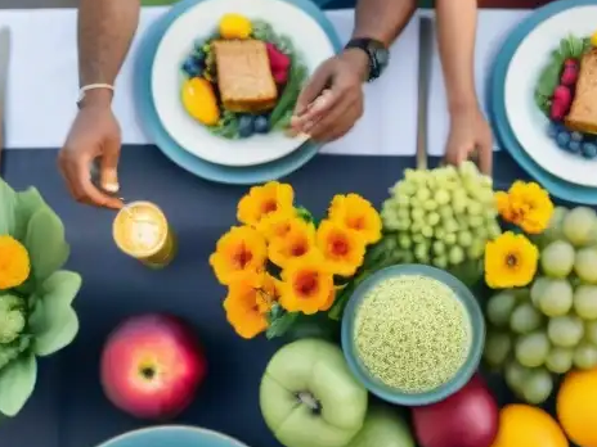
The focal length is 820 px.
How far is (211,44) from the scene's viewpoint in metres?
1.10

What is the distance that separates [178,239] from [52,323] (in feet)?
0.70

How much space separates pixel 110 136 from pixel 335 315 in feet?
1.33

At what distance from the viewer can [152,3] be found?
6.99 ft

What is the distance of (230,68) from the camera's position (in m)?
1.07

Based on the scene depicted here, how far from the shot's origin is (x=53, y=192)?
1.12 meters

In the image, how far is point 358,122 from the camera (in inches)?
43.0

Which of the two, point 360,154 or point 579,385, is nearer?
point 579,385

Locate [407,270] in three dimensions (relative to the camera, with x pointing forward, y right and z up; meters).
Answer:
(0.84, 0.11, -0.05)

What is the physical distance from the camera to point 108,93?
112 cm

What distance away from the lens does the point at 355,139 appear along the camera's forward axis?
3.57 feet

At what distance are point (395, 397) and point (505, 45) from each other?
0.51m

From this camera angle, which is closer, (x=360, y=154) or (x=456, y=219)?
(x=456, y=219)

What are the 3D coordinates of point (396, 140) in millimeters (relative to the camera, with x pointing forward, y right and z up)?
(1087, 131, 108)

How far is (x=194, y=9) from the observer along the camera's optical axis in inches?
44.5

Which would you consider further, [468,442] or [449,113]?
[449,113]

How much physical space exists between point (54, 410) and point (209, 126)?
40cm

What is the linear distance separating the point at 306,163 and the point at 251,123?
0.08m

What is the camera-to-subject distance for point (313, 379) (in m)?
0.84

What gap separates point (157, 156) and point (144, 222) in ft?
0.48

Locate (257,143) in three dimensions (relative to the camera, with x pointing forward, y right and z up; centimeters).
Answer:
(107, -5, 10)
